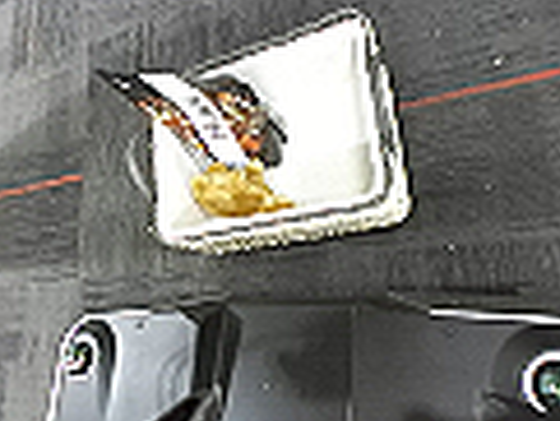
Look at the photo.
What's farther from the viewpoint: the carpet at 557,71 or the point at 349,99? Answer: the point at 349,99
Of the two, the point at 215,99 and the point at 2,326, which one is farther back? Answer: the point at 2,326
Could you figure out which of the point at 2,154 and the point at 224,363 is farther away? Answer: the point at 2,154
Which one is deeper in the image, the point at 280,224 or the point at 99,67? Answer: the point at 99,67
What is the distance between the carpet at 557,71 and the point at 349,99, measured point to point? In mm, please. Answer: 316 millimeters
